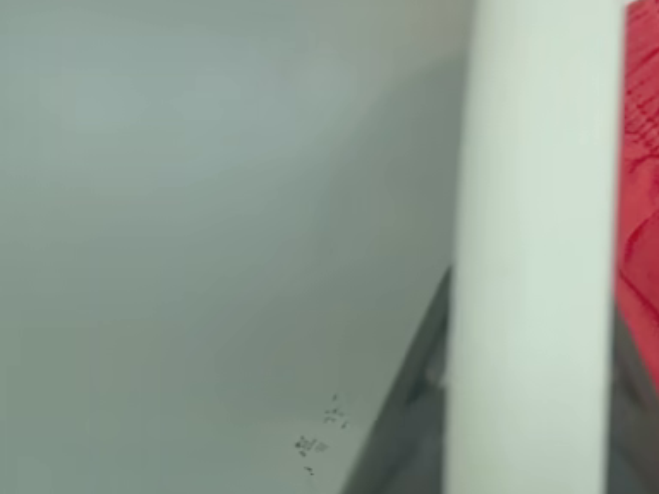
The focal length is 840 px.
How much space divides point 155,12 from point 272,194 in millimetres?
53

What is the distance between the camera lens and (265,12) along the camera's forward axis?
0.218 m

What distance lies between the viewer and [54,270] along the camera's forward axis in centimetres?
21.9

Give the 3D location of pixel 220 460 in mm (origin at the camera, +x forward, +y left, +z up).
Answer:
(220, 26, -54)

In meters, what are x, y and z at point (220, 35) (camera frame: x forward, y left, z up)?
(0.219, 0.026, 0.053)

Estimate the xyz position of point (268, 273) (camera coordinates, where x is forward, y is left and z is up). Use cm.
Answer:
(21.9, 1.4, -0.7)

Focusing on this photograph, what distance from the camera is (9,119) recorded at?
21.9 centimetres

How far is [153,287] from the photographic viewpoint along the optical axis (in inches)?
8.61

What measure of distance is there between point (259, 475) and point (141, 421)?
32 mm

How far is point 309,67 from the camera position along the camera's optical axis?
0.218 m

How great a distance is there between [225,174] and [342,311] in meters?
0.045

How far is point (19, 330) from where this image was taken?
0.219 meters

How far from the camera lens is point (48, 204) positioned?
0.718ft

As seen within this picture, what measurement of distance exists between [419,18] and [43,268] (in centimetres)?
11.1

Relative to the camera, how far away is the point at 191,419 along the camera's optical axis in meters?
0.220

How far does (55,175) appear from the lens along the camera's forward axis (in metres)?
0.219

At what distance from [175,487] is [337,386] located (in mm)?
47
